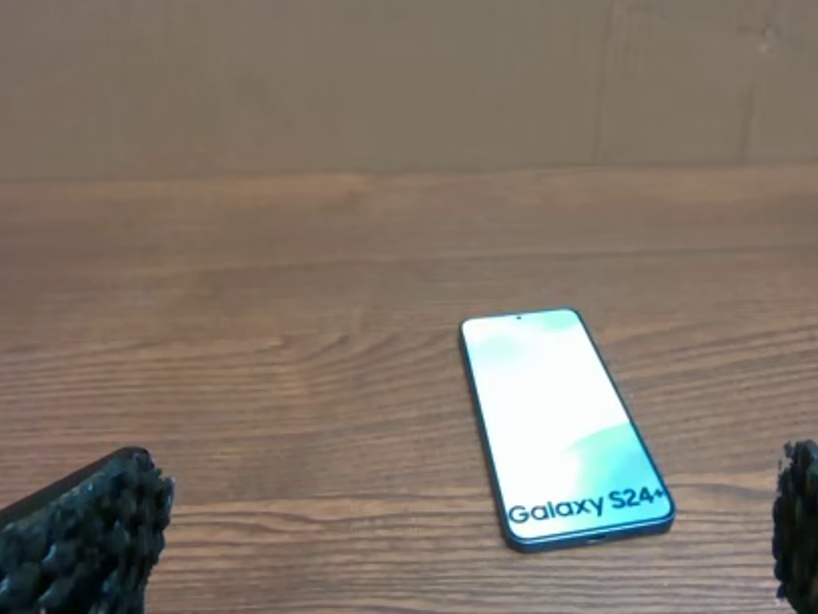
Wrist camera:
Operator question: is the phone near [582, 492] to the gripper's left in this view? Format: JSON
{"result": false}
Looking at this photo, what's the depth of the phone, in inches? Format: JSON
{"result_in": 11.3}
Hand frame: the phone's up/down offset from the tool axis, in inches? Format: JSON Positive means down.
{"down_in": 5.9}
